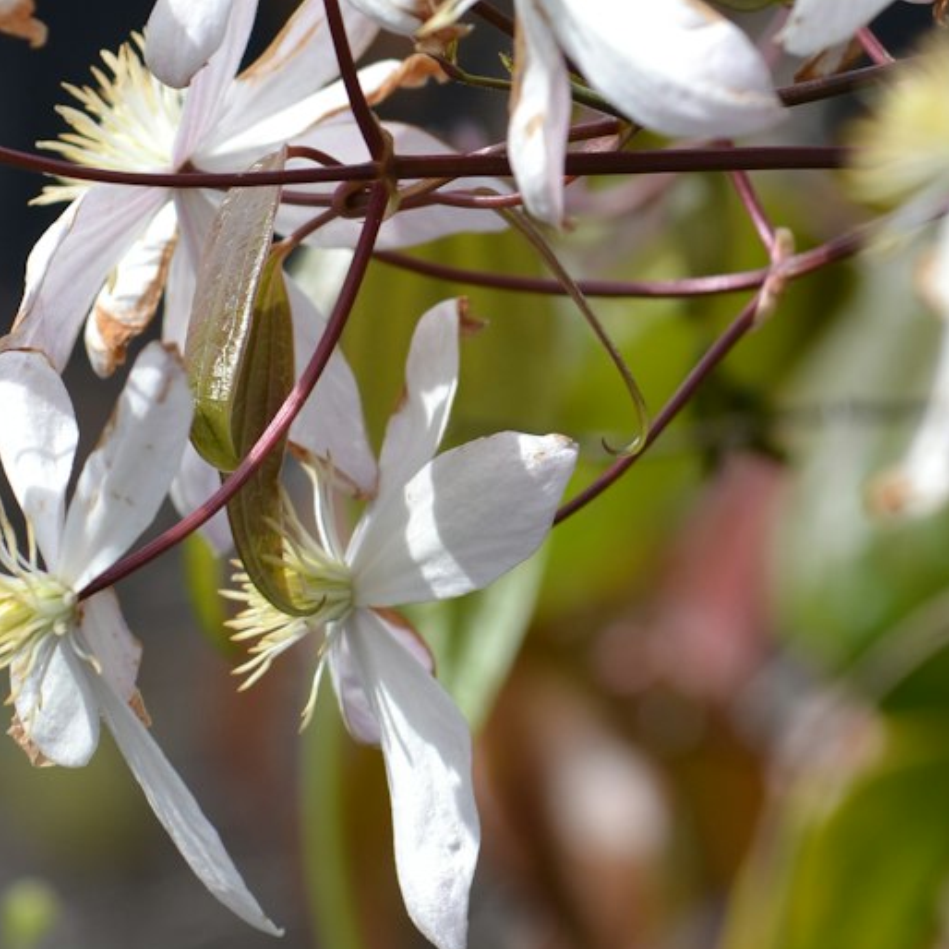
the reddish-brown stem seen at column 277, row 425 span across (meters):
0.001
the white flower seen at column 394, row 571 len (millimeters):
46
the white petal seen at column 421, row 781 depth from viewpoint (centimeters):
25.0
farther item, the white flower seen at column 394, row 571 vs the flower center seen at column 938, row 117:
white flower
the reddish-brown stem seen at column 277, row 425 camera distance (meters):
0.254
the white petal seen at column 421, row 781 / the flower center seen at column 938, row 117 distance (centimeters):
6.8
